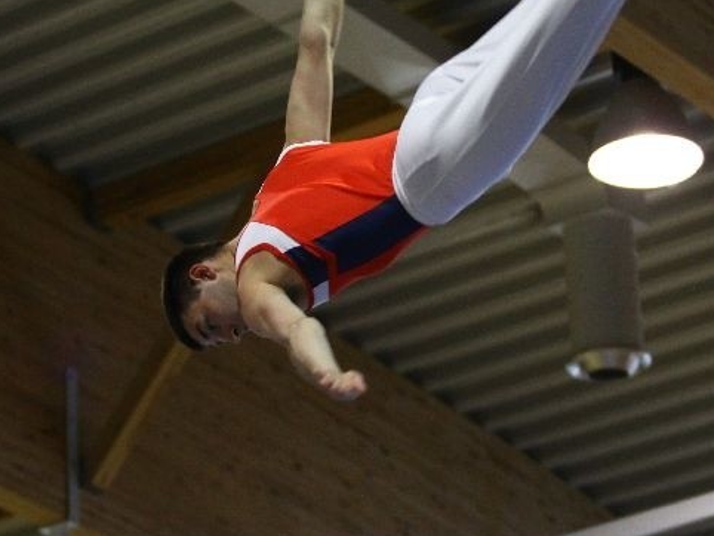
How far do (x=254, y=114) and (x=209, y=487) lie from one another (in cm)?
196

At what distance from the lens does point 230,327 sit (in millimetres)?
7053

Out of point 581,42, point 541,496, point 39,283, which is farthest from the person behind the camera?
point 541,496

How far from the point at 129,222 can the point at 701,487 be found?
14.8 ft

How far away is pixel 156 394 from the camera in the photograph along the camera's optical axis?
1308cm

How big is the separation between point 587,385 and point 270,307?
29.8ft

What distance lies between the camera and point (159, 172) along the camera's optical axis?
13.5m

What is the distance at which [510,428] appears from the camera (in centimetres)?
1587

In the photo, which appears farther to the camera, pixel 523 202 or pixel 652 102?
pixel 523 202

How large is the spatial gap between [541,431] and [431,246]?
1.99m

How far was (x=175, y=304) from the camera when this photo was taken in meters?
7.10

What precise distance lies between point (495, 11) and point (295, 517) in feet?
10.6

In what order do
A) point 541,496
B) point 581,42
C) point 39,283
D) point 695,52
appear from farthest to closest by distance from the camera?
point 541,496, point 39,283, point 695,52, point 581,42

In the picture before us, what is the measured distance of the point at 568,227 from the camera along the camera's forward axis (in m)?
12.8

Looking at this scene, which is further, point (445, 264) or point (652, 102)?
point (445, 264)

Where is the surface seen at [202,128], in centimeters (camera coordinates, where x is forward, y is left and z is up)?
(1333, 73, 66)

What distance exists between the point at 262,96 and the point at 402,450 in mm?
2780

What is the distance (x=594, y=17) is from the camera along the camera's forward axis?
6406 mm

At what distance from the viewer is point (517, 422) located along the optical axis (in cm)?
1582

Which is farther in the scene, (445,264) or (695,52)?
(445,264)

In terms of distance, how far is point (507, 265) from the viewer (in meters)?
14.5

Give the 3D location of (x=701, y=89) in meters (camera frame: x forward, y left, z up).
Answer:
(10.84, -1.33, 0.69)

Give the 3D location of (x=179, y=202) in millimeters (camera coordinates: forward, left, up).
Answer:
(13372, 842, 313)
